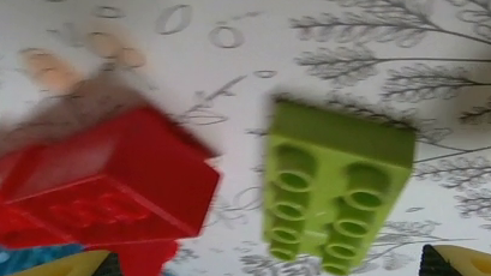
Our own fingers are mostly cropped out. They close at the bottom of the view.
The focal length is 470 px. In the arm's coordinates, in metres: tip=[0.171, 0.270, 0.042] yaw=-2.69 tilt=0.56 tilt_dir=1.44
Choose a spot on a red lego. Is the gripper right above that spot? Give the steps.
Red lego: pixel (82, 192)
Going straight down, the gripper lands at: (297, 185)
Error right in the picture ≈ -0.056 m
Error up in the picture ≈ -0.019 m
Picture right, in the arm's axes = (cos(yaw), sin(yaw)) = (cos(-2.69), sin(-2.69)) = (-0.900, -0.436)
Picture up, in the arm's axes = (-sin(yaw), cos(yaw)) = (0.436, -0.900)
Move = error right × picture right + error up × picture up = -0.056 × (-0.900, -0.436) + (-0.019) × (0.436, -0.900) = (0.042, 0.042) m
Goal = tip + move = (0.171, 0.270) + (0.042, 0.042) = (0.213, 0.312) m
Distance to move = √(0.042² + 0.042²) = 0.059 m
Lined up (within 0.02 m)? 0.059 ≥ 0.02, so no
